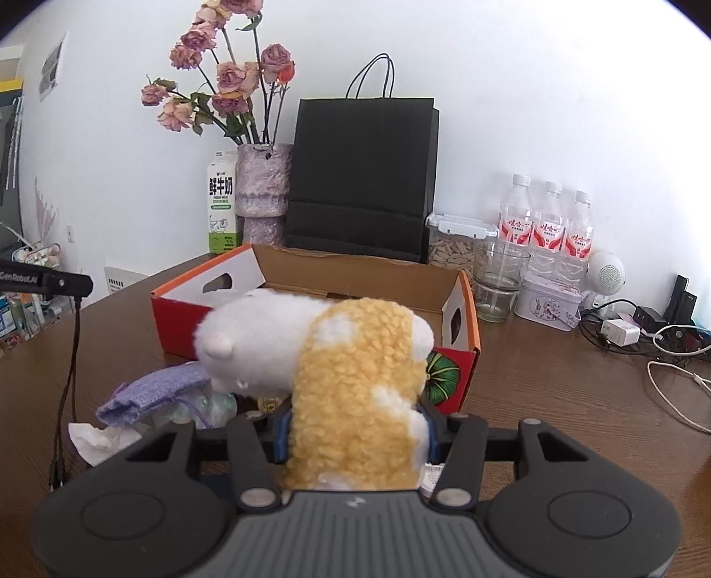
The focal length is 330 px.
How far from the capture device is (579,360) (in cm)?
38.2

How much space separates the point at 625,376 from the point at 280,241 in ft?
2.206

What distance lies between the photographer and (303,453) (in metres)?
0.088

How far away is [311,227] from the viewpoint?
610mm

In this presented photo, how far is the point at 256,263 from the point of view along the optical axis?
20.60 inches

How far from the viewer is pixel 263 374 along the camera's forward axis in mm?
128

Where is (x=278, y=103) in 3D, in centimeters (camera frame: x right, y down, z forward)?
(-17.4, -42.8, 66.1)

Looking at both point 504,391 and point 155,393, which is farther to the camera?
point 504,391

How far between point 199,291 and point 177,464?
1.203 ft

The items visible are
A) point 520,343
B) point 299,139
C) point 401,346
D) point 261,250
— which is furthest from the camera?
point 299,139

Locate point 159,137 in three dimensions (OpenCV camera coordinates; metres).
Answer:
(-0.593, -0.480, 0.815)

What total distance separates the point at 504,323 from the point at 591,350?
15.1 centimetres

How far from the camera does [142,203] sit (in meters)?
0.919

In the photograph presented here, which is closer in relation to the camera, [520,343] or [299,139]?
[520,343]

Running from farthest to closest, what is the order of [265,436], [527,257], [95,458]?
1. [527,257]
2. [95,458]
3. [265,436]

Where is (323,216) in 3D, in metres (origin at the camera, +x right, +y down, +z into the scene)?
(-0.059, -0.132, 0.597)

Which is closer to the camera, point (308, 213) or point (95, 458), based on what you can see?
point (95, 458)

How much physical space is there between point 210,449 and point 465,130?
64.6cm

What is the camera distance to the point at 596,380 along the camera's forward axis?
33.3cm

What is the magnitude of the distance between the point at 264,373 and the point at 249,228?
1.949 ft

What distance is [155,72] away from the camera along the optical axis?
2.451ft

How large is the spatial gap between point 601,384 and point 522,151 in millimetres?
434

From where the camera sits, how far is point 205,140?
2.503ft
